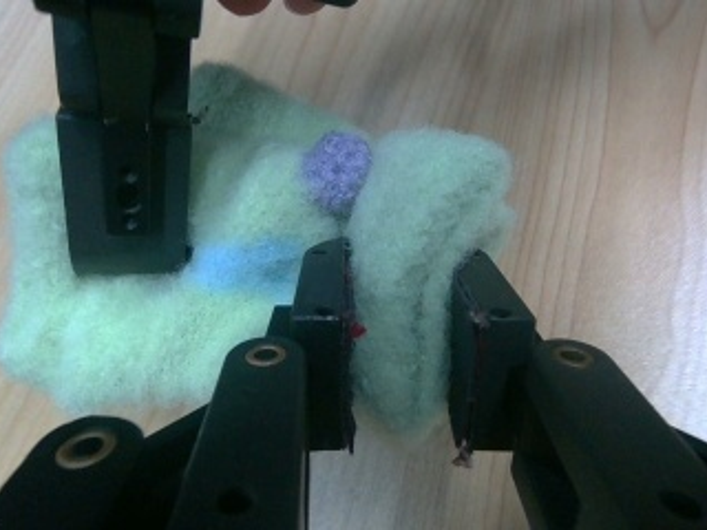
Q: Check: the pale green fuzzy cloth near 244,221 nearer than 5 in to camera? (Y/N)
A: Y
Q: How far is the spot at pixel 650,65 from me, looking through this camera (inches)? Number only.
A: 5.7
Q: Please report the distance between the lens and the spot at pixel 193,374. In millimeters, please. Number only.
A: 100
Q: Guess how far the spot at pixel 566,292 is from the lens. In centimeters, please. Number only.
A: 12.7
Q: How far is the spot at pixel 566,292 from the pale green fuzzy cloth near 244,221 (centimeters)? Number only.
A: 8.5
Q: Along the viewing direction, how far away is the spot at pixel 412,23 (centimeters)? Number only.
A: 18.4
